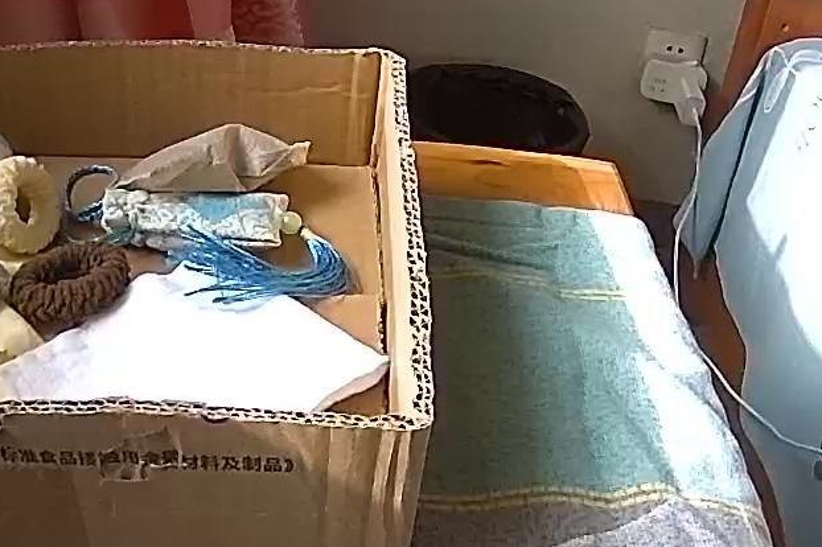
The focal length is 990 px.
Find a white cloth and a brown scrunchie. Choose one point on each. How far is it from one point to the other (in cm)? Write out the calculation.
White cloth: pixel (197, 352), depth ≈ 34.9 cm
Brown scrunchie: pixel (72, 286), depth ≈ 35.5 cm
Offset across the image ≈ 5.4 cm
Depth offset = 35.5 - 34.9 = 0.6 cm
Total distance = √(offset across the image² + depth offset²) = √(5.4² + 0.6²) = 5.4 cm
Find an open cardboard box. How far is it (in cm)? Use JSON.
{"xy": [25, 484], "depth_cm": 27.4}
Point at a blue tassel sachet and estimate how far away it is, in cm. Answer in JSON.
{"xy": [216, 219], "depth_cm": 39.5}
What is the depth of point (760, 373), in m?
0.974
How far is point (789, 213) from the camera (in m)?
0.943
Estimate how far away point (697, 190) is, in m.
1.137
